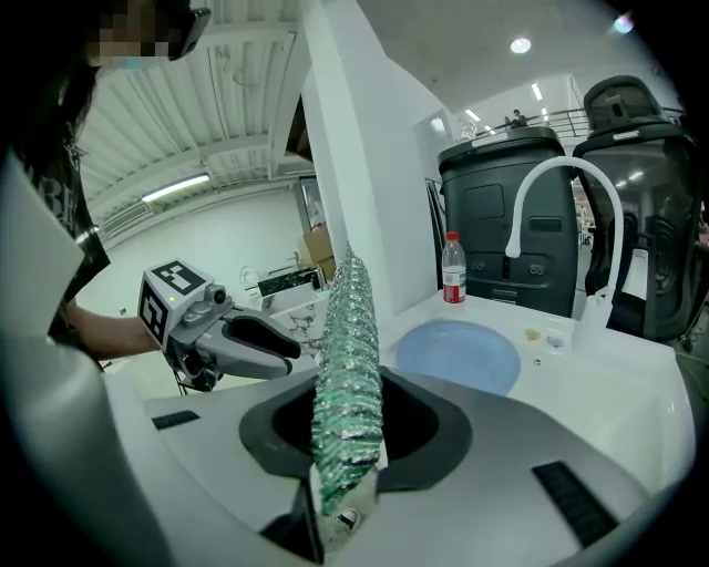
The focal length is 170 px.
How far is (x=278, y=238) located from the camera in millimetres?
3385

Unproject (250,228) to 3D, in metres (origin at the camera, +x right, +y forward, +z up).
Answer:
(-2.256, 3.111, 1.173)

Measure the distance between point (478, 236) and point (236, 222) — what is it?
4.02m

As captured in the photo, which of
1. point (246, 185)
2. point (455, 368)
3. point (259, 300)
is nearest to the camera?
point (455, 368)

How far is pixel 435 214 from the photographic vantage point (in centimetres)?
98.2

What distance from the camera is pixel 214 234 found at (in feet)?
9.19

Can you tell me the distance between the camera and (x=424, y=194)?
0.52m

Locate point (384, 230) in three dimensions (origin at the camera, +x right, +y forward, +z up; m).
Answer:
(0.081, 0.470, 0.154)

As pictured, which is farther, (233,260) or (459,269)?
(233,260)

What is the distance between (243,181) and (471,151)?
161.84 inches

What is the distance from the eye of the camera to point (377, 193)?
1.437 feet

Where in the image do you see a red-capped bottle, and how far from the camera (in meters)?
(453, 269), 0.406 meters

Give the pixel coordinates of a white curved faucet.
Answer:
(562,162)

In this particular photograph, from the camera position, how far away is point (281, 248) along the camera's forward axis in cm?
344.5

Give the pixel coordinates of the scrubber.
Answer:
(347,367)

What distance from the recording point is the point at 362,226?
0.53 meters

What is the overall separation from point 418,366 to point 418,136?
223.5 centimetres

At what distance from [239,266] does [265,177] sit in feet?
6.58

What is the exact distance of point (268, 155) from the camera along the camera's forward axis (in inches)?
84.25

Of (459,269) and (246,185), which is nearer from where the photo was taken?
(459,269)
